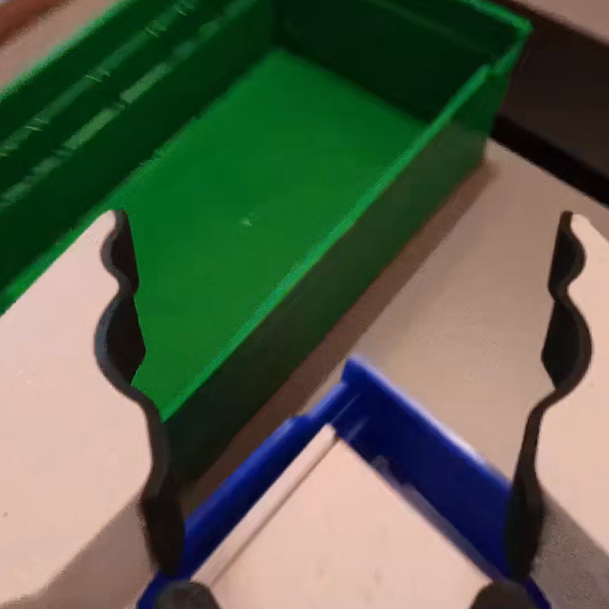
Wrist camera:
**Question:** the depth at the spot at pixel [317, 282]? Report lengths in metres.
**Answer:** 0.288

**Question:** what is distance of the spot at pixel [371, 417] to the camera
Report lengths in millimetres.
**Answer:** 273

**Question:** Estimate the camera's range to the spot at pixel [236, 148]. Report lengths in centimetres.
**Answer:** 42.5

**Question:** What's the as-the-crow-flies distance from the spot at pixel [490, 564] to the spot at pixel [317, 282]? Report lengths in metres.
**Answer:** 0.154

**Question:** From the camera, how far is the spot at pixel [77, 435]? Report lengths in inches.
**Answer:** 3.1

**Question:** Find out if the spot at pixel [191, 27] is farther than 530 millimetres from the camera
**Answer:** no

